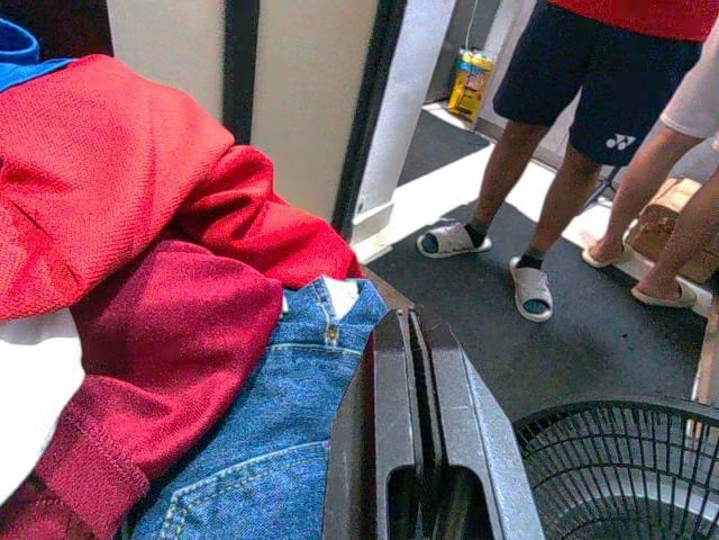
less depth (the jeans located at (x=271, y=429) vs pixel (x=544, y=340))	The jeans located at (x=271, y=429).
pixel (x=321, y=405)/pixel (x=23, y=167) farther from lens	Pixel (x=321, y=405).
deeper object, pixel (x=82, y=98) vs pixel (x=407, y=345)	Pixel (x=82, y=98).
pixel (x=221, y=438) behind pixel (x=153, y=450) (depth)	2.7 centimetres.
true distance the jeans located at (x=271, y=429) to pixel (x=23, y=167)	14.3 centimetres.
